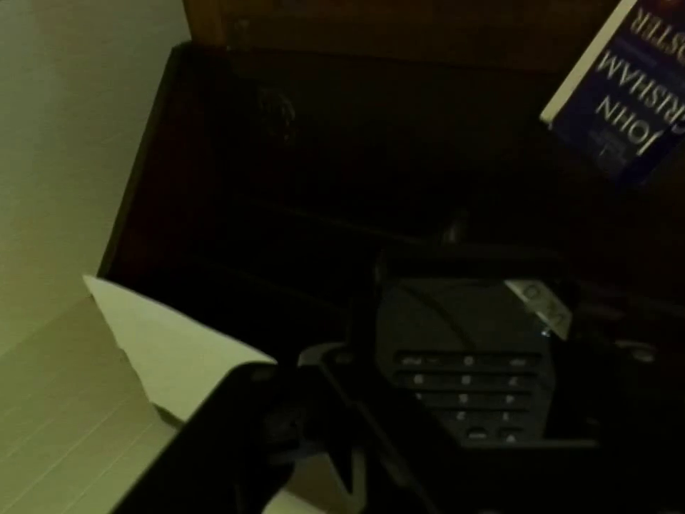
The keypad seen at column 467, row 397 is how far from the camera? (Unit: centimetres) About 15.7 centimetres
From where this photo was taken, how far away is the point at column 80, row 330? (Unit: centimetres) About 105.1 centimetres
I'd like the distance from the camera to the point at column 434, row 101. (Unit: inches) About 20.9 inches
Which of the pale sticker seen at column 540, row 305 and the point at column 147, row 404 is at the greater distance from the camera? The point at column 147, row 404
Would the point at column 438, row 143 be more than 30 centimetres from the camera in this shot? Yes
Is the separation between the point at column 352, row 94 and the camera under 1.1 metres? Yes
